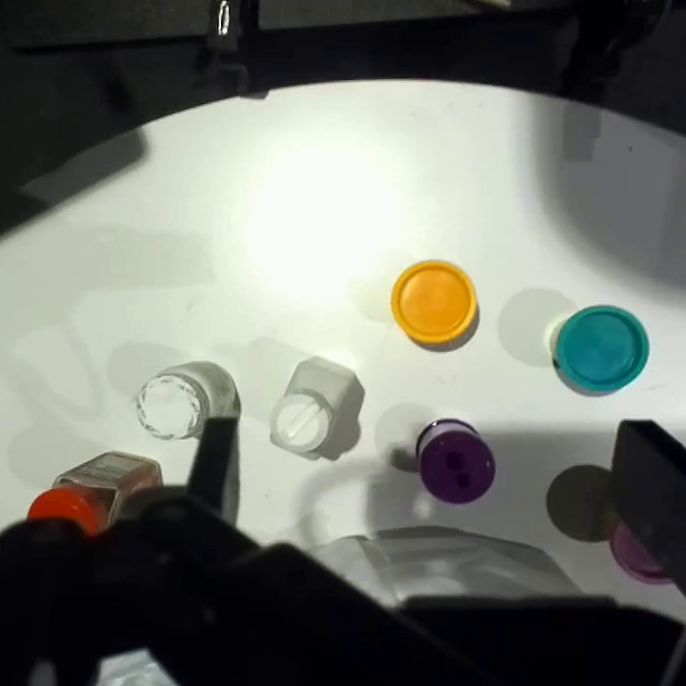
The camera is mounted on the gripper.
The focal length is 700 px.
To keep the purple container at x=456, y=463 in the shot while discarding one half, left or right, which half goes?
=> Left
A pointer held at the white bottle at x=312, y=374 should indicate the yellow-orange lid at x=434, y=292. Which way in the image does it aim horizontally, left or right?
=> Right
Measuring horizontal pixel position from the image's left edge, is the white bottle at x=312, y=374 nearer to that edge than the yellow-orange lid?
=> Yes
